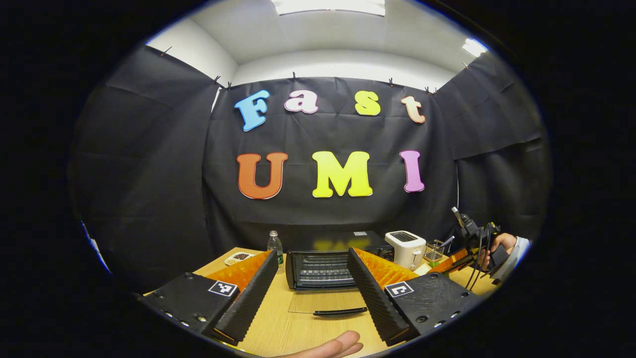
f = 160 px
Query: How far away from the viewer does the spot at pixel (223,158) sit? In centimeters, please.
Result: 78.2 cm.
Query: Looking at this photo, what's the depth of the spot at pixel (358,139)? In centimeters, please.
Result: 86.4 cm.
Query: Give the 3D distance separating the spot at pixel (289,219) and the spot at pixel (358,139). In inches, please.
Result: 24.7 in.
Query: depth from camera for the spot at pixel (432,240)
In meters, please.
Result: 0.734 m.
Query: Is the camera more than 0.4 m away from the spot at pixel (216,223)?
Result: Yes.
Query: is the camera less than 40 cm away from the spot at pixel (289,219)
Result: No.
